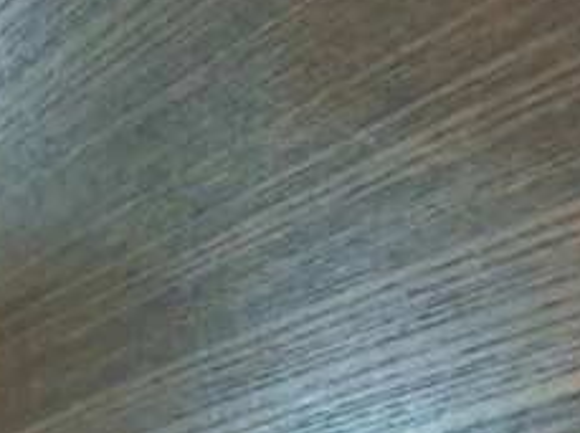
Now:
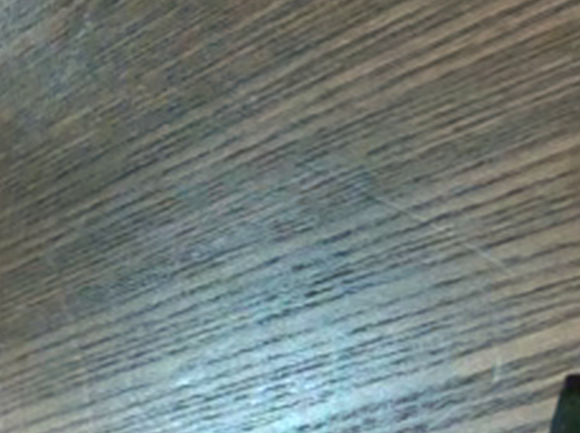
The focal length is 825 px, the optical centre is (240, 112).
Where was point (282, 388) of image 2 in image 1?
[399, 406]
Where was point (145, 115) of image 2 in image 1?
[274, 157]
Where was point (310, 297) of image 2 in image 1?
[424, 320]
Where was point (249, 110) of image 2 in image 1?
[367, 150]
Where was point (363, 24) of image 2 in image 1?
[468, 72]
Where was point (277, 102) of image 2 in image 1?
[392, 143]
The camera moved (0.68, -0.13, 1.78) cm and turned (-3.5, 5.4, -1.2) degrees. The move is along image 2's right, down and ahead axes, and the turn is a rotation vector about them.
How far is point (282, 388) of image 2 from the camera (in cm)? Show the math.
In image 1: (399, 406)
Lens distortion: small
With the camera's turn undone = (399, 406) rotated by (3.5, -5.4, 1.2) degrees = (312, 349)
Parallax in y = 349 − 388 = -39 px
Pixels from centre = 349 − 112 = 237 px
Depth = (focal length × move down − pixels from centre × move ahead) ÷ parallax = (825 × (-0.13) − 237 × 1.78) ÷ (-39) = (-107.25 − 421.86) ÷ (-39) = -529.11 ÷ (-39) = 13.6 cm
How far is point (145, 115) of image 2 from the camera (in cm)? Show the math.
In image 1: (274, 157)
Lens distortion: small
With the camera's turn undone = (274, 157) rotated by (3.5, -5.4, 1.2) degrees = (196, 106)
Parallax in x = 196 − 145 = 51 px
Pixels from centre = 196 − 240 = -44 px
Depth = (focal length × move right − pixels from centre × move ahead) ÷ parallax = (825 × 0.68 − (-44) × 1.78) ÷ 51 = (561 − (-78.32)) ÷ 51 = 639.32 ÷ 51 = 12.5 cm
